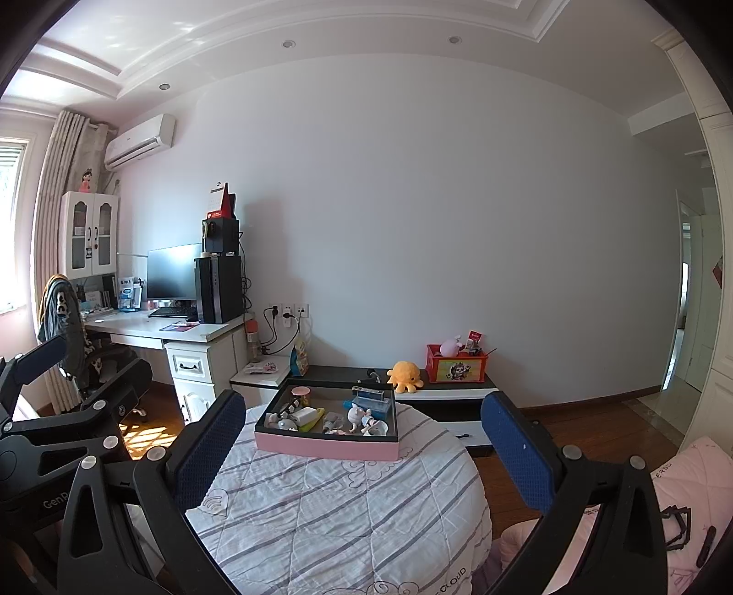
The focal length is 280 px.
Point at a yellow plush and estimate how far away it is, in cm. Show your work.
Position in the image: (406, 375)
Edges: (394, 364), (415, 391)
Size in the image = √((415 - 394)² + (391 - 364)²) = 34 px
Actual size ≈ 18.1 cm
Depth = focal length · actual size / size in the image = 280 · 18.1 / 34 = 149.1 cm
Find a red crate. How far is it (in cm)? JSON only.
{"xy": [462, 368], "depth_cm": 151.1}
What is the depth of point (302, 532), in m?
0.32
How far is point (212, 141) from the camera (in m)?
1.58
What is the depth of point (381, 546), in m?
0.29
